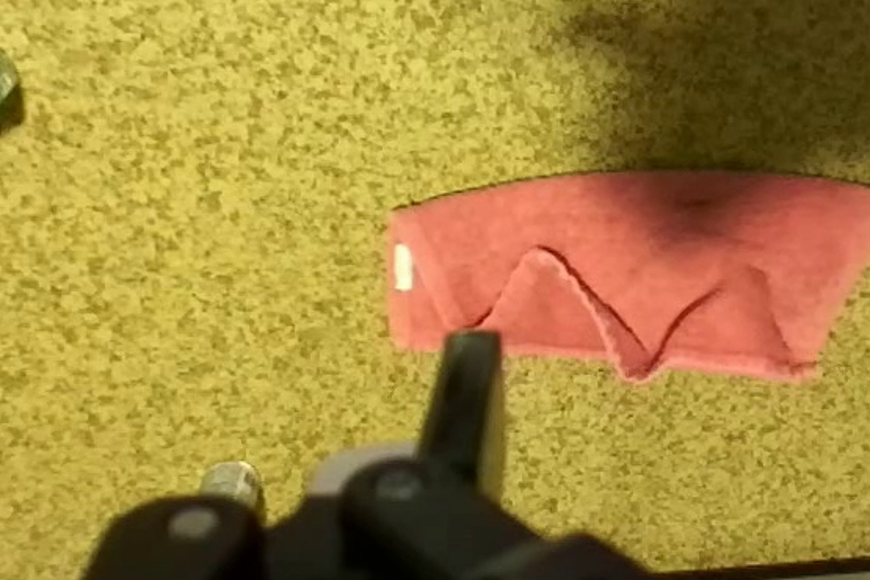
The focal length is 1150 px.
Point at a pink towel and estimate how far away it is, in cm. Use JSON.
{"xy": [638, 268], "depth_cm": 65.2}
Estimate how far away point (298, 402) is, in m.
0.680
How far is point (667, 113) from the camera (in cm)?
60.6
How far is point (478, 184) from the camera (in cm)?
61.8
